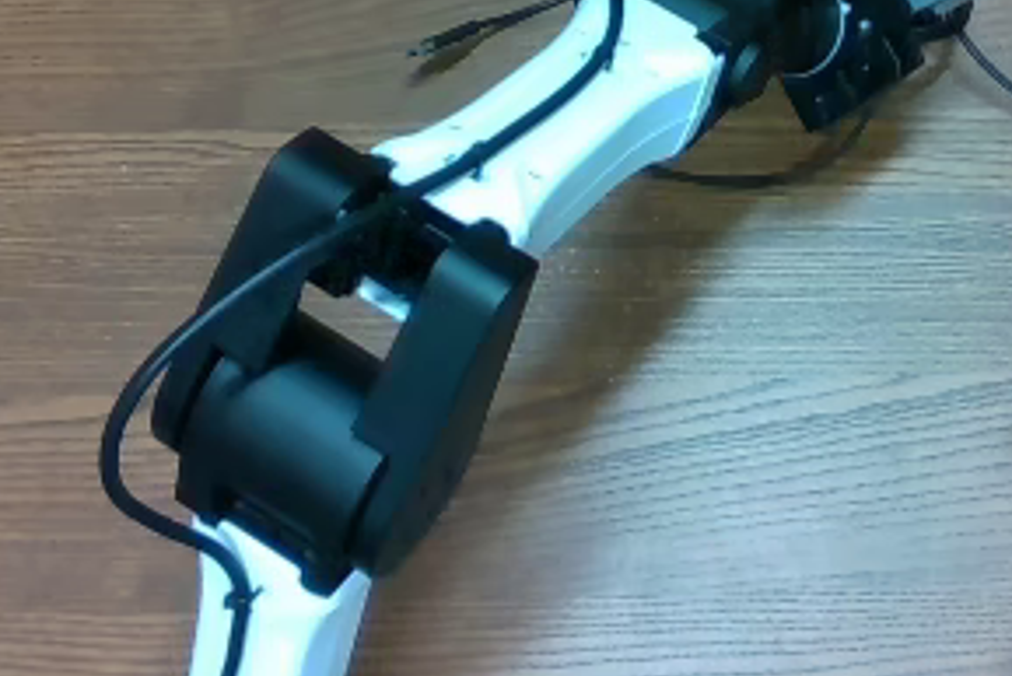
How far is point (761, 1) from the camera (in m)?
0.678
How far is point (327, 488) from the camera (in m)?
0.507
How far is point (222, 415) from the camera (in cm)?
51.5
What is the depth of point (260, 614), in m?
0.563
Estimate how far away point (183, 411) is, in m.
0.519
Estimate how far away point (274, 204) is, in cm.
50.5
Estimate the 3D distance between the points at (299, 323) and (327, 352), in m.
0.016
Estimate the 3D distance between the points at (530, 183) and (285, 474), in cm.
12.3
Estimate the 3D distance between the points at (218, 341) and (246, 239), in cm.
3.5
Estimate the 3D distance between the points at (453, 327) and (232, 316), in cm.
7.6
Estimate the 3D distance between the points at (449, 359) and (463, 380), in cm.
0.8
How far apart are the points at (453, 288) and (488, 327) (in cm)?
1.6
